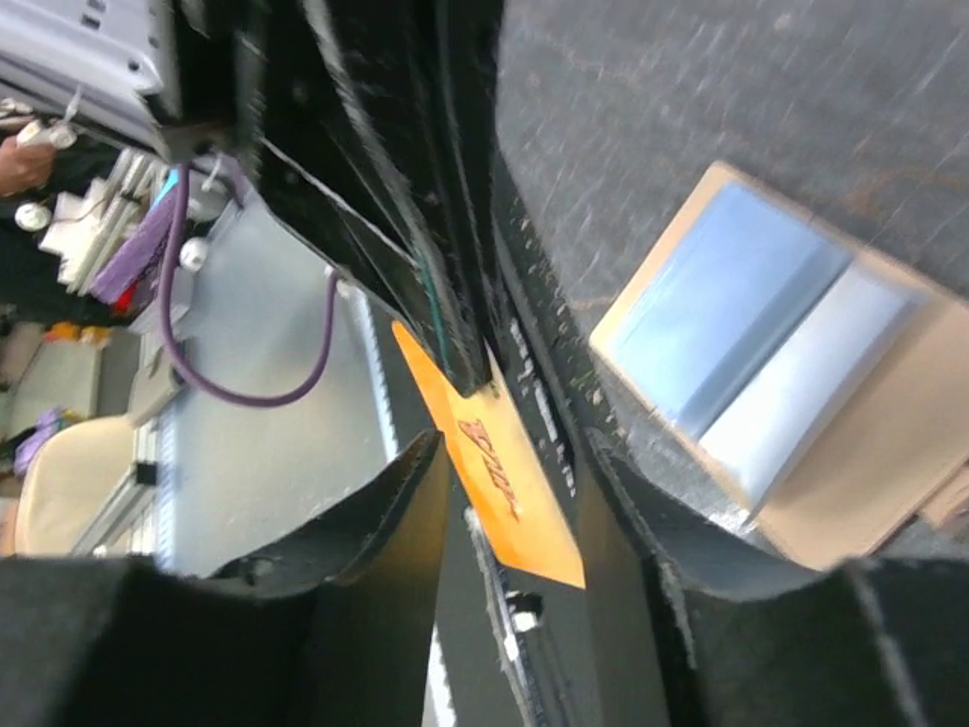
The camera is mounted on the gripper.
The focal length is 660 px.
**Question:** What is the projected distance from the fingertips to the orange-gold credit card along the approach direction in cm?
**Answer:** 1.9 centimetres

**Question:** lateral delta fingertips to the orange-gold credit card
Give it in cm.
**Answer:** Left by 0.6 centimetres

